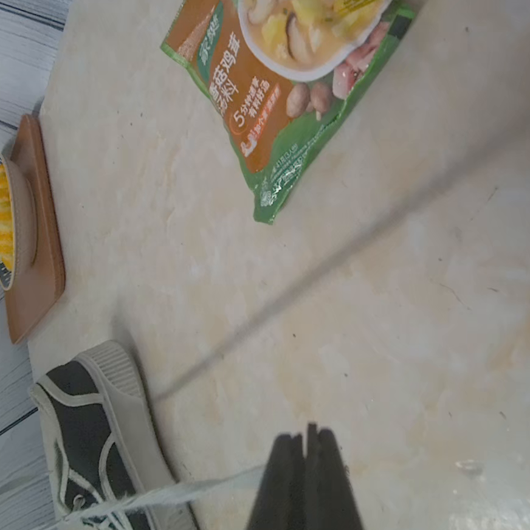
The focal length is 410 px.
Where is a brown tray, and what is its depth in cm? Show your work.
Pixel: (38, 287)
Opposite edges: (33, 327), (40, 130)
Span in pixels = √((40 − 33)² + (327 − 130)²) = 197 px
Physical span ≈ 29.6 cm
Depth = focal length × physical span / span in pixels = 410 × 29.6 / 197 = 61.6 cm
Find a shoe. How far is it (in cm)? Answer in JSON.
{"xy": [107, 462], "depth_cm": 32.6}
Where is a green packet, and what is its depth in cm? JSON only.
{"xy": [285, 62], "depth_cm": 20.5}
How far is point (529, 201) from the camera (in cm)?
14.3
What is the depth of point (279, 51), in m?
0.208
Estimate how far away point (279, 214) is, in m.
0.235
